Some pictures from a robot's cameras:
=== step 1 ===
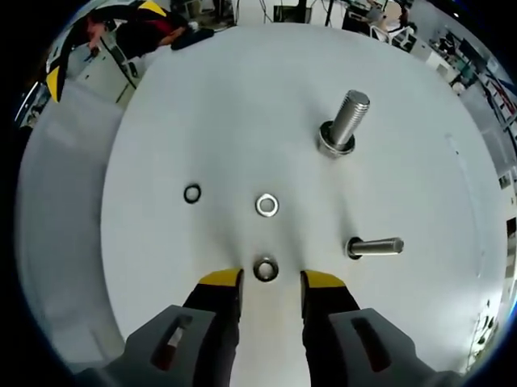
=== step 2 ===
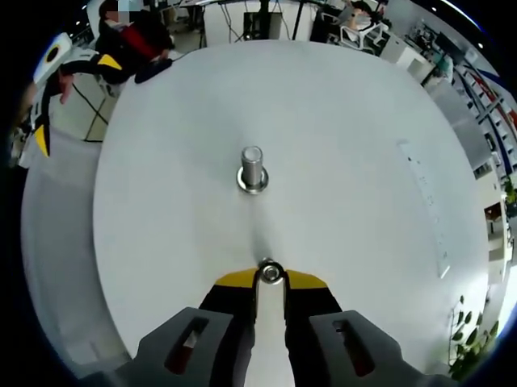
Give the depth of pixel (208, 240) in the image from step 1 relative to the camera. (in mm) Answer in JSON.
{"estimate_mm": 132}

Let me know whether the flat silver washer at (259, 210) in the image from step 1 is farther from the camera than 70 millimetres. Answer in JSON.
{"estimate": true}

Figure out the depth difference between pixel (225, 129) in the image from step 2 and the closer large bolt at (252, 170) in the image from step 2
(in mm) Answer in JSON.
{"estimate_mm": 74}

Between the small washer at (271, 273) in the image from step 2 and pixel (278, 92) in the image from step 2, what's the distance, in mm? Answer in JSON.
{"estimate_mm": 285}

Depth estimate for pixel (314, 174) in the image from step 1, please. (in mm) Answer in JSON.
{"estimate_mm": 148}

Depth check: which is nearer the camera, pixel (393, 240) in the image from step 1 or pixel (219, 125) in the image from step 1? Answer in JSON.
{"estimate": "pixel (393, 240) in the image from step 1"}

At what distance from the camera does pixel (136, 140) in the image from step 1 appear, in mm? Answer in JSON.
{"estimate_mm": 169}

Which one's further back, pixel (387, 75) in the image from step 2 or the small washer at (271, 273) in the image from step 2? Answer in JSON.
{"estimate": "pixel (387, 75) in the image from step 2"}

